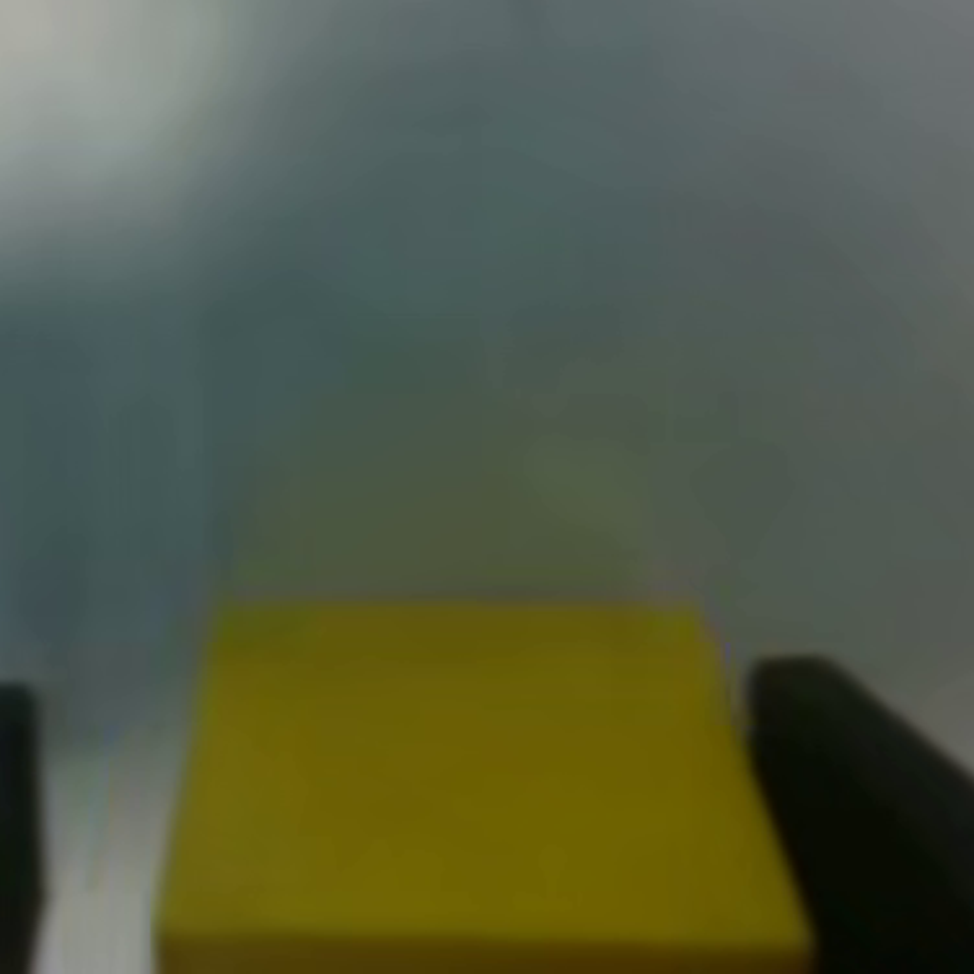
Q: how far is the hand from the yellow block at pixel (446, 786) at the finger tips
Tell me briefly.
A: From the end effector fingertips to the yellow block at pixel (446, 786) it is 0.015 meters.
